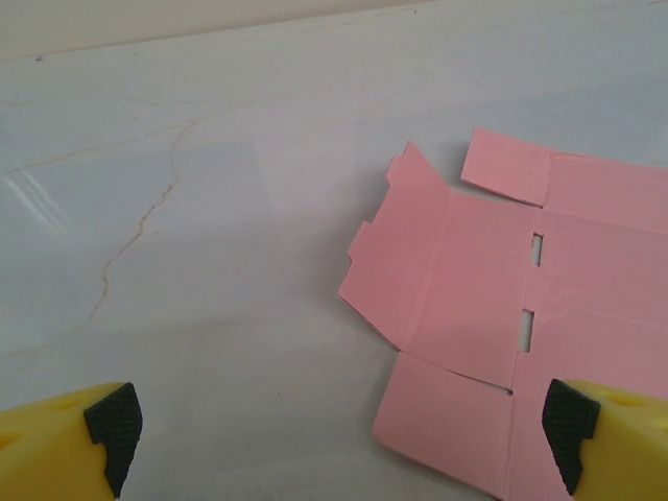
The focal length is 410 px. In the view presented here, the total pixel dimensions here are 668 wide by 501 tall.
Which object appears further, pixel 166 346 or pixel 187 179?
pixel 187 179

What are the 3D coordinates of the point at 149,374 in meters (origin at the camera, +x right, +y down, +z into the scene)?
(-0.078, 0.052, 0.172)

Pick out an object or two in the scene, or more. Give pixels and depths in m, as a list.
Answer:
- paper box [470, 313]: 0.176 m

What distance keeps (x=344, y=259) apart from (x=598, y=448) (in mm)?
138

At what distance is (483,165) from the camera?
0.221 metres

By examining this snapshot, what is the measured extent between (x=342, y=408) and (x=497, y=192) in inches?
5.40

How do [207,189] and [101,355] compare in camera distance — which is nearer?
[101,355]

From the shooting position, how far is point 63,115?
0.318 m

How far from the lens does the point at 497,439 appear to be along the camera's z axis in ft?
0.471

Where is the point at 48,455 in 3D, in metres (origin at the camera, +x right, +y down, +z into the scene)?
(-0.047, 0.034, 0.067)

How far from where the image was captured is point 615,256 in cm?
18.8

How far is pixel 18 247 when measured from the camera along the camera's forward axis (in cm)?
22.8

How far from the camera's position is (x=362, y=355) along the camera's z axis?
0.169 metres

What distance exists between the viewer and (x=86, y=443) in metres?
0.076

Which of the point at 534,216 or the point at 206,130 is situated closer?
the point at 534,216

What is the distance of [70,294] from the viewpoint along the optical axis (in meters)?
0.203

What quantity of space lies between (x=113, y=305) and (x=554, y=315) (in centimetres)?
20.1

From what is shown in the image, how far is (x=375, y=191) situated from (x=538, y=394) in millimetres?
128
